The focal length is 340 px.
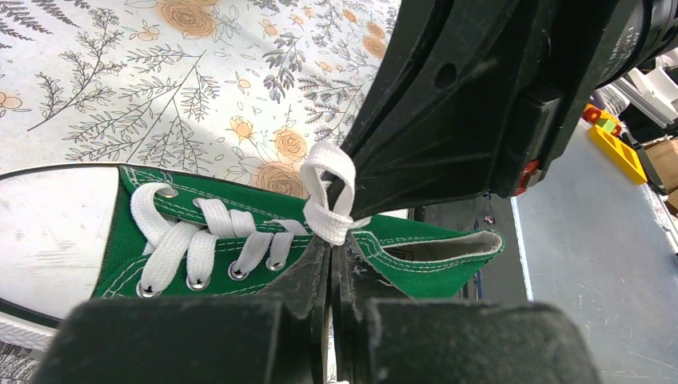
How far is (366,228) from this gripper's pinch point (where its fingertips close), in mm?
49

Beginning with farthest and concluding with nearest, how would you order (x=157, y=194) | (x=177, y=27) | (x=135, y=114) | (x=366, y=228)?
(x=177, y=27) → (x=135, y=114) → (x=366, y=228) → (x=157, y=194)

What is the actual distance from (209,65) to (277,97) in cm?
5.8

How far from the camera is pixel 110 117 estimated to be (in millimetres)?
209

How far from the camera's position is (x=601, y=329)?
1.128 ft

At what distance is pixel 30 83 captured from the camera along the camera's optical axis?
7.71 inches

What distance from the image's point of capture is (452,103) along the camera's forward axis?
0.420 ft

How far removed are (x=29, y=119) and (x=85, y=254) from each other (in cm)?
11.1

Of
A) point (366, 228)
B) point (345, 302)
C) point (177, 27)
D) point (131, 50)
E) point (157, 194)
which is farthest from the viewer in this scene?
point (177, 27)

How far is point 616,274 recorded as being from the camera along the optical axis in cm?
41.9

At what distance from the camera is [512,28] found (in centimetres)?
10.4

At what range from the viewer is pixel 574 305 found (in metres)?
0.343

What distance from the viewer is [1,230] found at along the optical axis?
0.401 ft

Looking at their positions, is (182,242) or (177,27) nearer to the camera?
(182,242)

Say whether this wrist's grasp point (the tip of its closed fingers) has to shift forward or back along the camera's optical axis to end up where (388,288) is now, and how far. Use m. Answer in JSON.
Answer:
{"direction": "back", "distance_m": 0.066}

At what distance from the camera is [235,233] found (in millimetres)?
155

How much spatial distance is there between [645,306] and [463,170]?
437 mm

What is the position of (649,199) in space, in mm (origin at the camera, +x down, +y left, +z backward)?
(8, -576, -634)

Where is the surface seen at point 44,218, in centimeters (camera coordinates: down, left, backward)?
(0.9, 11.4, -13.1)

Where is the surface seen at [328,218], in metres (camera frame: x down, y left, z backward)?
(0.008, 0.004, -0.120)

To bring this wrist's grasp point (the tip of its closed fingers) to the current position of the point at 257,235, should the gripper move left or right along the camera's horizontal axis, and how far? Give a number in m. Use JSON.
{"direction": "left", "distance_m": 0.035}

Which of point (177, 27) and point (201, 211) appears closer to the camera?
point (201, 211)

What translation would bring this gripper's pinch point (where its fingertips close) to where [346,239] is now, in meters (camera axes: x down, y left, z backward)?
(-0.003, -0.004, 0.023)

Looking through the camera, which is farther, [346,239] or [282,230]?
[282,230]

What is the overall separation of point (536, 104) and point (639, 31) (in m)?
0.051

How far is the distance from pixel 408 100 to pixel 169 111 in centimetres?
17.9

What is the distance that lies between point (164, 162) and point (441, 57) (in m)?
0.175
